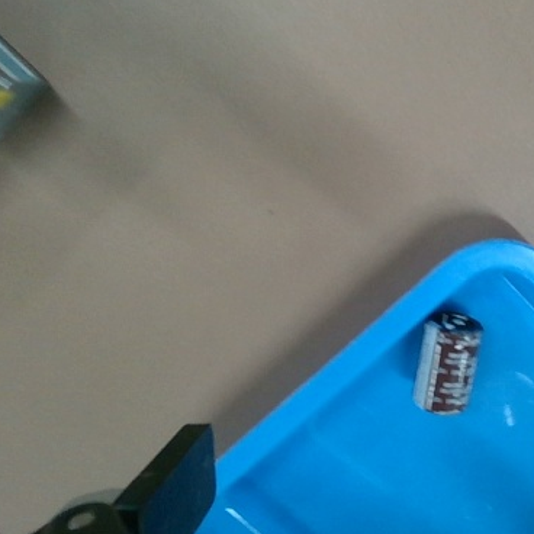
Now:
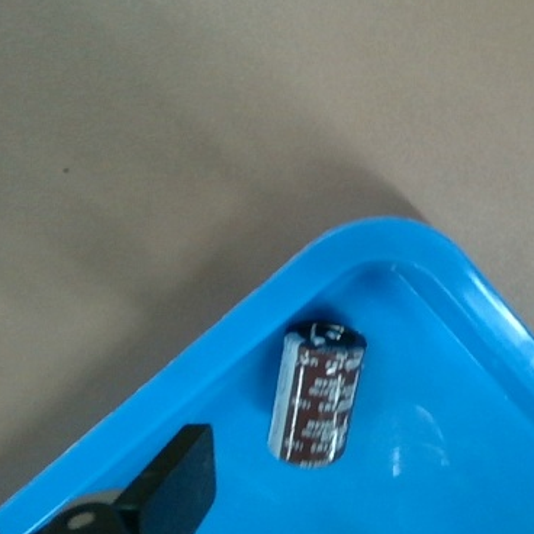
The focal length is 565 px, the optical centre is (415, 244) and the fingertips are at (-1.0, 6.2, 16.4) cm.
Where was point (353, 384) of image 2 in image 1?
[475, 356]
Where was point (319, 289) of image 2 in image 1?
[449, 292]
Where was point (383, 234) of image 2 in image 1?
[493, 252]
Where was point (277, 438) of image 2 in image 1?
[421, 395]
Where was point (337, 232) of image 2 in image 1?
[460, 253]
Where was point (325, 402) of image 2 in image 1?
[456, 369]
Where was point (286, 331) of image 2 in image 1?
[426, 320]
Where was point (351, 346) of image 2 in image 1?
[473, 329]
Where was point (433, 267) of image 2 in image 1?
[531, 274]
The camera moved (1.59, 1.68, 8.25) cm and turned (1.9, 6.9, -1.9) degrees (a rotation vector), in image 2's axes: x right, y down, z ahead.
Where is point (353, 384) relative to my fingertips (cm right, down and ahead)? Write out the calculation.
Match in image 1: (475, 356)
Lens distortion: small
With the camera's turn undone = (475, 356) rotated by (-1.9, -6.9, 1.9) degrees = (403, 376)
Parallax in x = 403 - 353 = 50 px
Pixels from centre = 403 - 415 = -12 px
Depth = (focal length * move right - pixels from centre * move ahead) / parallax = (565 * 1.59 - (-12) * 8.25) / 50 = (898.35 - (-99)) / 50 = 997.35 / 50 = 19.9 cm
Right of the camera = (x - centre x) * depth / focal length = (353 - 415) * 19.9 / 565 = -2.2 cm
Down from the camera = (y - centre y) * depth / focal length = (384 - 244) * 19.9 / 565 = 4.9 cm
Offset = (right, down, depth) - fingertips = (-2.2, 4.9, 19.9) - (-1.0, 6.2, 16.4) = (-1.2, -1.3, 3.5) cm
Between the fingers? no
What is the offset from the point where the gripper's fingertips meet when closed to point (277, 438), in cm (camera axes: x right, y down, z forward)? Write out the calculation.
Match in image 1: (421, 395)
Lens distortion: small
With the camera's turn undone = (421, 395) rotated by (-1.9, -6.9, 1.9) degrees = (347, 415)
Parallax in x = 347 - 277 = 70 px
Pixels from centre = 347 - 415 = -68 px
Depth = (focal length * move right - pixels from centre * move ahead) / parallax = (565 * 1.59 - (-68) * 8.25) / 70 = (898.35 - (-561)) / 70 = 1459.35 / 70 = 20.8 cm
Right of the camera = (x - centre x) * depth / focal length = (277 - 415) * 20.8 / 565 = -5.1 cm
Down from the camera = (y - centre y) * depth / focal length = (438 - 244) * 20.8 / 565 = 7.1 cm
Offset = (right, down, depth) - fingertips = (-5.1, 7.1, 20.8) - (-1.0, 6.2, 16.4) = (-4.1, 0.9, 4.4) cm
Between the fingers? no
